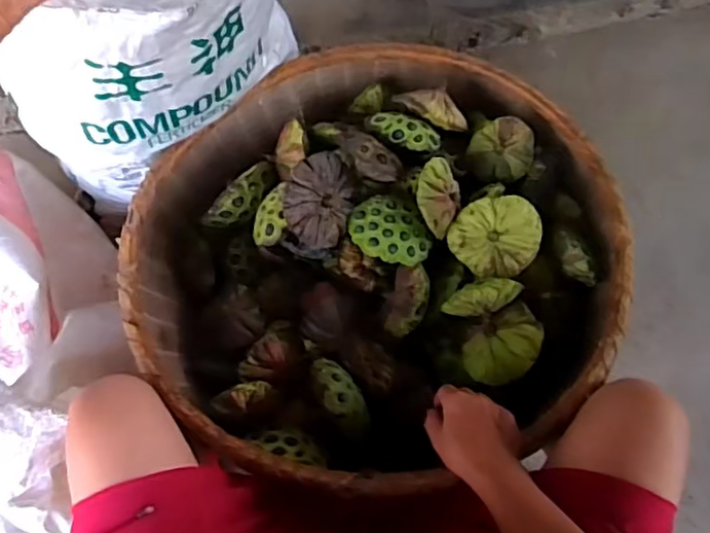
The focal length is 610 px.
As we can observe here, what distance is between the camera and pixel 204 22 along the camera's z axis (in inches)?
20.29

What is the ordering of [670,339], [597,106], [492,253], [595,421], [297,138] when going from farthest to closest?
[597,106], [670,339], [297,138], [492,253], [595,421]

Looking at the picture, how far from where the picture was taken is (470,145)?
2.683ft

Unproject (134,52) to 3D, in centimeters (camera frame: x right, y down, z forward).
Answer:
(-18.8, -18.1, 51.3)

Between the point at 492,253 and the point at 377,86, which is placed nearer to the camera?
the point at 492,253

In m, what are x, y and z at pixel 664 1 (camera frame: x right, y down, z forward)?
(0.640, -0.548, 1.258)

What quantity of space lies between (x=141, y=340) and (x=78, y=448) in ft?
0.526

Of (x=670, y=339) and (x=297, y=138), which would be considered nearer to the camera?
(x=297, y=138)

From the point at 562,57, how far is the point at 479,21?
0.182 m

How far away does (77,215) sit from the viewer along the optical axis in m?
1.037

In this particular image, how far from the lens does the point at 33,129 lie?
2.425ft

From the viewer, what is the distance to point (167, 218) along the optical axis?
82.9cm

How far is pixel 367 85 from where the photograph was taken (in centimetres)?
88.1

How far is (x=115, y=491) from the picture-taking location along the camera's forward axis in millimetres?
525

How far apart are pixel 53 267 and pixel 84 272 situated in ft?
0.171

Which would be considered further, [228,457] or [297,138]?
[297,138]

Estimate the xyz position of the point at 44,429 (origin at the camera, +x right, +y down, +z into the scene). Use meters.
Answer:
(-0.329, 0.173, 0.639)

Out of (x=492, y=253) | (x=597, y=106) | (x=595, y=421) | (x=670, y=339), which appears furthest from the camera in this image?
(x=597, y=106)

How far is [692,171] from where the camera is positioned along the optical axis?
1214 millimetres

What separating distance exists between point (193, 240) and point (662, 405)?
603 millimetres

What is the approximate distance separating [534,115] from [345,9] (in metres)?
0.575

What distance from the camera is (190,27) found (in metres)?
0.509

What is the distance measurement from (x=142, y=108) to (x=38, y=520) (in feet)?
1.522
